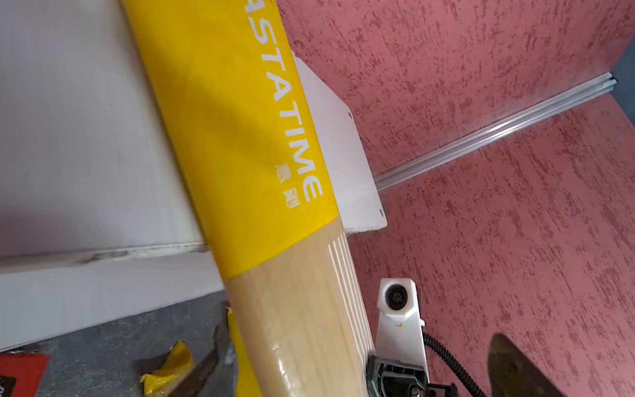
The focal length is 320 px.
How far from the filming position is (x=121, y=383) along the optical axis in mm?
458

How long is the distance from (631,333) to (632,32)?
1.974ft

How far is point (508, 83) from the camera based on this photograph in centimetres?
63.4

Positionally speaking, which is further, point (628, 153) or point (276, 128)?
point (628, 153)

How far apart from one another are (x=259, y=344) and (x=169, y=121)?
0.310 feet

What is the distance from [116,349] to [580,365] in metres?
0.869

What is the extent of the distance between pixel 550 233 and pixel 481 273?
193mm

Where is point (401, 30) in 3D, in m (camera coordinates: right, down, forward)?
(0.128, -0.236, 0.450)

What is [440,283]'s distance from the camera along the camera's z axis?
0.828 metres

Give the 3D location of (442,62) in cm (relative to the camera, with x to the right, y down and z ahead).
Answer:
(22.7, -22.9, 53.1)

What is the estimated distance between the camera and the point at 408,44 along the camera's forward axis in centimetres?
47.6

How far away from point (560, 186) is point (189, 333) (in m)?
0.867

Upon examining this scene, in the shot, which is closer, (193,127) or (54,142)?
(54,142)

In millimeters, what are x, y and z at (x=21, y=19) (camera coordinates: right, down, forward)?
(-83, -48, 100)

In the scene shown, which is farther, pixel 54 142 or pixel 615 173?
pixel 615 173

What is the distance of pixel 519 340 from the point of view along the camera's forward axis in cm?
71.8

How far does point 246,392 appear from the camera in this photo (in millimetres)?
576

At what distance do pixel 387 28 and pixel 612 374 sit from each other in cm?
80.8

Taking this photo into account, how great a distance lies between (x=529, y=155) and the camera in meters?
0.780

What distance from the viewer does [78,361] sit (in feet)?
1.399

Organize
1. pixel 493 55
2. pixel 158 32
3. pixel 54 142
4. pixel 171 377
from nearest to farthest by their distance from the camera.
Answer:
pixel 54 142 → pixel 158 32 → pixel 171 377 → pixel 493 55

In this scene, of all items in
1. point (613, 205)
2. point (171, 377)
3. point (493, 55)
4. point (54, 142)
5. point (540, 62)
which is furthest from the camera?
point (613, 205)

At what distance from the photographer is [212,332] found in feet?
1.974
